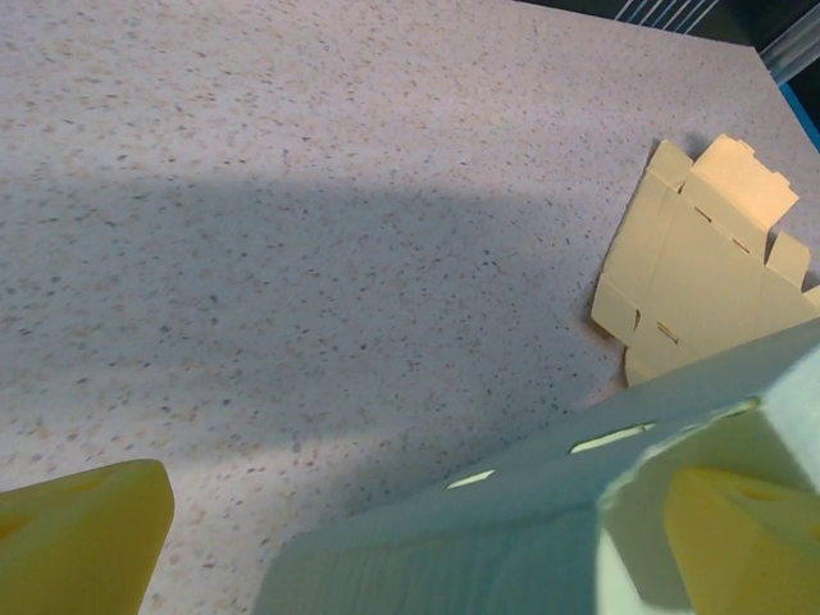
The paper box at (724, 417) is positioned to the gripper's right.
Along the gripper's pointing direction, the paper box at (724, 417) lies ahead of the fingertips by 0.9 cm.
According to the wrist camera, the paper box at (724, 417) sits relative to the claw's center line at 1.0 cm up.
